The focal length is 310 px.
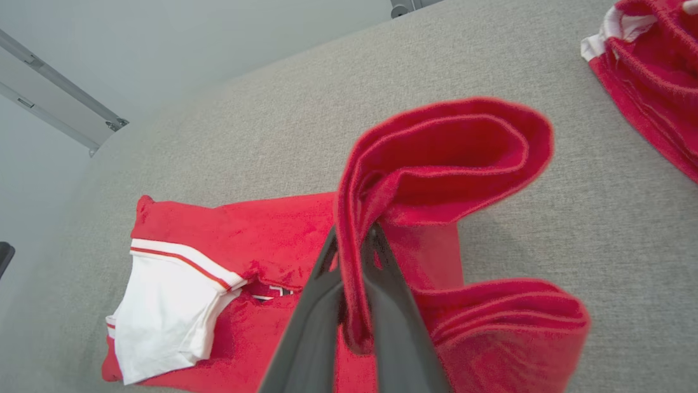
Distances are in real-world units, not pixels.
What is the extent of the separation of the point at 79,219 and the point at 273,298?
0.427 meters

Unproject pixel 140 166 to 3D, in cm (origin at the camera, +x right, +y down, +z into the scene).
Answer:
(-30.7, -4.5, 45.2)

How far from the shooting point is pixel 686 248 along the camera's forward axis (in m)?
0.151

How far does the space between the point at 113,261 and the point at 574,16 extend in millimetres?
524

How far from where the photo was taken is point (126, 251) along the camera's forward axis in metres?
0.354

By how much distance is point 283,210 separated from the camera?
0.262 meters

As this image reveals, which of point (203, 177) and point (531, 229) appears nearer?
point (531, 229)

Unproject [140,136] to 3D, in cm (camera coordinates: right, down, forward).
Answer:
(-34.8, -10.1, 51.5)

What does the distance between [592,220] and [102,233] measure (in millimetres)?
516

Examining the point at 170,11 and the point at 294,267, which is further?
the point at 170,11

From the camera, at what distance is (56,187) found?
0.897 m

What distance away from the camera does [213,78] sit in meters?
0.839

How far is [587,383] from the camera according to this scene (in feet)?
0.476

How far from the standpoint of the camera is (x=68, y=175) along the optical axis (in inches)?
36.73

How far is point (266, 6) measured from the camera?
2.159 ft

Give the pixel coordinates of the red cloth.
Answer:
[445,142]

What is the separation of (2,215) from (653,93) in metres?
1.252

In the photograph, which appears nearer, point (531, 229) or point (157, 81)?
point (531, 229)
